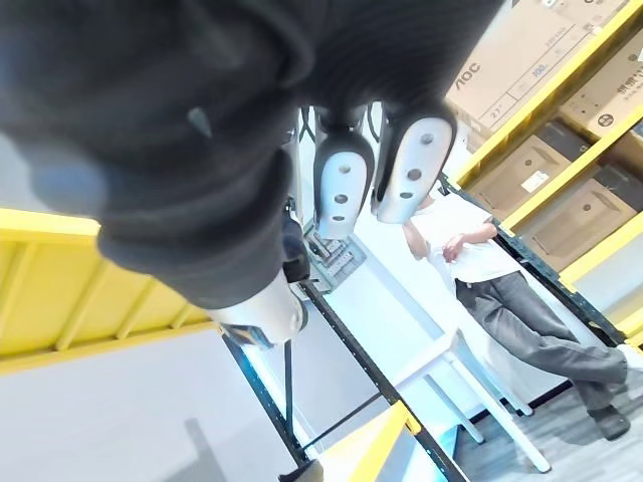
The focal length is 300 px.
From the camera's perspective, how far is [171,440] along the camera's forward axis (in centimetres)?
103.5

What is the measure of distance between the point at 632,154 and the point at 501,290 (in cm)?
92.0

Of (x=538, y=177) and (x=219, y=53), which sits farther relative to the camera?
(x=538, y=177)

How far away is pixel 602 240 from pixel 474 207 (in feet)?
1.978

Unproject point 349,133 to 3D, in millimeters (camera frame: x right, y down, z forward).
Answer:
(12, -37, 94)

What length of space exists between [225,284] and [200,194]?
77mm

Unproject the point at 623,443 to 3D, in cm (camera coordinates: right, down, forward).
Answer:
(116.5, 71.2, 107.8)

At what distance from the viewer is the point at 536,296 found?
1.286 meters

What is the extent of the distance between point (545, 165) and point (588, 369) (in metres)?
0.988

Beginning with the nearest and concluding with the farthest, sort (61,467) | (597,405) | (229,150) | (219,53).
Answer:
1. (219,53)
2. (229,150)
3. (61,467)
4. (597,405)

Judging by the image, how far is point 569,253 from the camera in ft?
4.947

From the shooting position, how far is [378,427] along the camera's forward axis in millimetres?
725

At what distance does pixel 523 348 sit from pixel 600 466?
1.521 ft

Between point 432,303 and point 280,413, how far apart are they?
4.489ft

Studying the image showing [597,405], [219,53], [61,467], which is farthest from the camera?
[597,405]

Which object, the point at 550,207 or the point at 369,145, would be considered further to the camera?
the point at 550,207

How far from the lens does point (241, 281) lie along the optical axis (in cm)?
17.7

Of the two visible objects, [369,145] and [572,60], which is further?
[572,60]

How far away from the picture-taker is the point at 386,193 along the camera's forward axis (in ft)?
0.414

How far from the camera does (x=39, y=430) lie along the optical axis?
83.5 cm

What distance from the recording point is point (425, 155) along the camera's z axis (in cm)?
9.9

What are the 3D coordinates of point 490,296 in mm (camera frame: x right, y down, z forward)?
(812, 201, 1363)

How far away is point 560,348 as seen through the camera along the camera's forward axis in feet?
3.872
